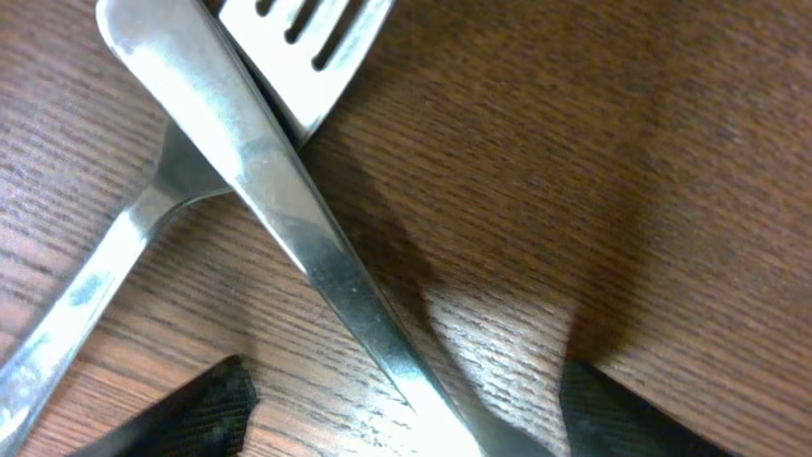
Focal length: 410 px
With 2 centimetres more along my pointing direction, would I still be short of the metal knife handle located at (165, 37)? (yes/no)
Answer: No.
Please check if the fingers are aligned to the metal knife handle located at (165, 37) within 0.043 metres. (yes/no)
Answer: No.
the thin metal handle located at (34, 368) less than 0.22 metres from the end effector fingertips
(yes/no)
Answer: Yes.
